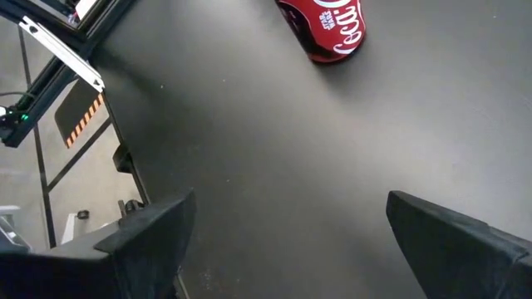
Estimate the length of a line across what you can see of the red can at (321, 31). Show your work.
True size ~ 7.0 cm
Opposite edges: (293, 31), (365, 31)
Size in the image = 365 - 293 = 72 px
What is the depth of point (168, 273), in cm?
8.3
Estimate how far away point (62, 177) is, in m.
2.019
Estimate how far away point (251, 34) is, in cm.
34.1
